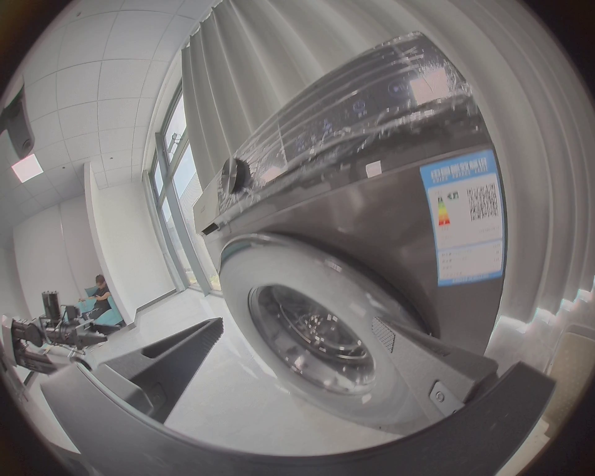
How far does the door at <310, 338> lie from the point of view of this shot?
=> approx. 40.3 centimetres
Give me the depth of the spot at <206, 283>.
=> approx. 230.3 centimetres
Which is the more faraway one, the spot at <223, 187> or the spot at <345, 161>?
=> the spot at <223, 187>
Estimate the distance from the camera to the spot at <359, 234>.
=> approx. 15.5 centimetres
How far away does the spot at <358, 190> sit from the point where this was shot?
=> approx. 14.0 centimetres
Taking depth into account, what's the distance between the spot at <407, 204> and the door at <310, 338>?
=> approx. 42.5 centimetres
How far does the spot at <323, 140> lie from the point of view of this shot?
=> approx. 13.6 centimetres
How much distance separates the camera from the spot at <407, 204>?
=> approx. 11.8 centimetres
